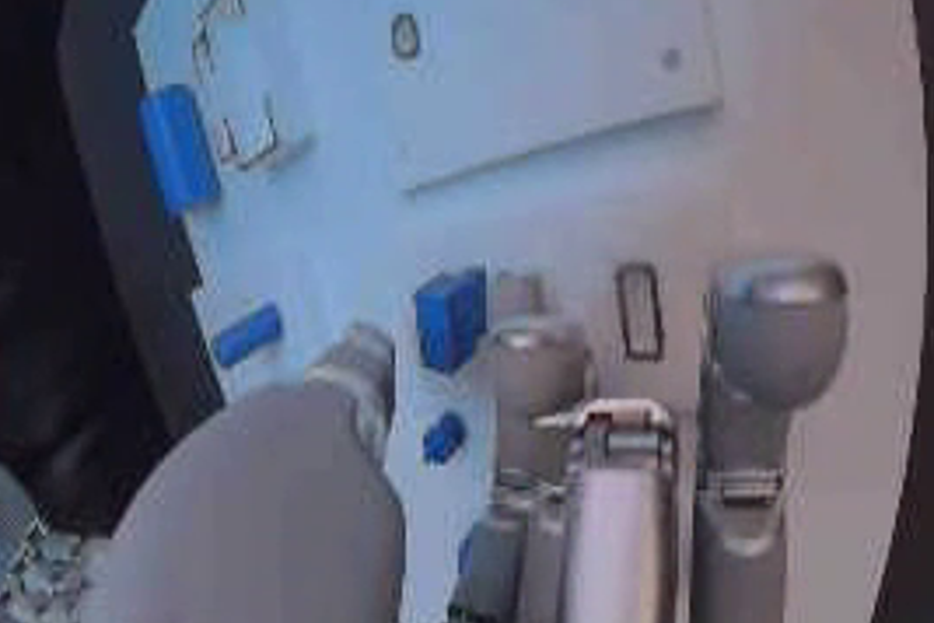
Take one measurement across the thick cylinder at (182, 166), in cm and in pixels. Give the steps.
Real size ≈ 6.0 cm
Edge pixels: (162, 90), (195, 211)
Size in the image = √((195 - 162)² + (211 - 90)²) = 125 px
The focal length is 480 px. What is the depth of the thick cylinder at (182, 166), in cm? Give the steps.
Distance from the camera = focal length · real size / size in the image = 480 · 6.0 / 125 = 23.0 cm
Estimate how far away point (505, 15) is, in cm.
12.1
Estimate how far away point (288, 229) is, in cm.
22.7
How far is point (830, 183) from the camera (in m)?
0.088
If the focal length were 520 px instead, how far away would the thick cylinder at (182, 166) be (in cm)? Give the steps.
Distance from the camera = focal length · real size / size in the image = 520 · 6.0 / 125 = 25.0 cm
